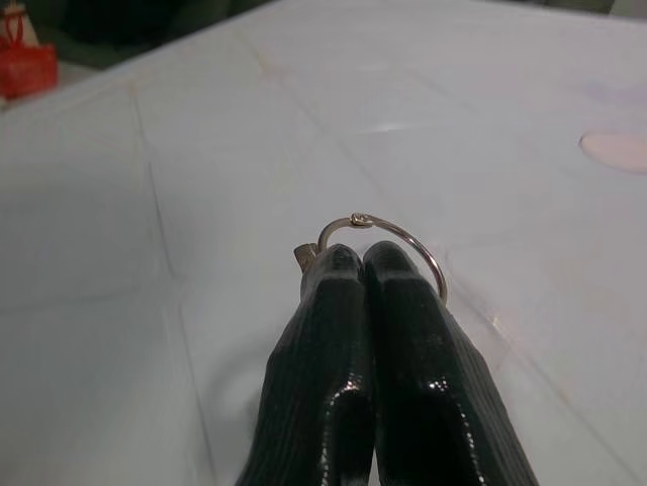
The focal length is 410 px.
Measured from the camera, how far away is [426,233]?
0.605ft

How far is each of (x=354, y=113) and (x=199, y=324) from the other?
184 mm

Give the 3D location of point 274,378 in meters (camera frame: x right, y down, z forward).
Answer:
(-0.007, 0.021, 0.063)

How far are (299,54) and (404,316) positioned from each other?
13.55 inches

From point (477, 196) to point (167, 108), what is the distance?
0.206m

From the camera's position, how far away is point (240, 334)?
0.471ft

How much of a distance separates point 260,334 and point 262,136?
143mm

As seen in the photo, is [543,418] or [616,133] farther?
[616,133]

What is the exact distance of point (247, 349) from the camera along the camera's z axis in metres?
0.139

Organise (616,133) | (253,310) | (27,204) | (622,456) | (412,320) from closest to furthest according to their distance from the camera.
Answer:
(412,320)
(622,456)
(253,310)
(27,204)
(616,133)

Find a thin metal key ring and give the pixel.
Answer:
(404, 241)

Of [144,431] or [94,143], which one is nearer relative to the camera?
[144,431]

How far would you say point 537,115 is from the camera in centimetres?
27.9

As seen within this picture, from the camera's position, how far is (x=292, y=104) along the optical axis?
0.284 metres

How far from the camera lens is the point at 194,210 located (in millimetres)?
196

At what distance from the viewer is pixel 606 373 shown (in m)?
0.134

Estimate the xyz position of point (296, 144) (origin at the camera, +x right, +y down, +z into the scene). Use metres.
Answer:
(-0.015, -0.056, 0.242)

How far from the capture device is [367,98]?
29.4 centimetres
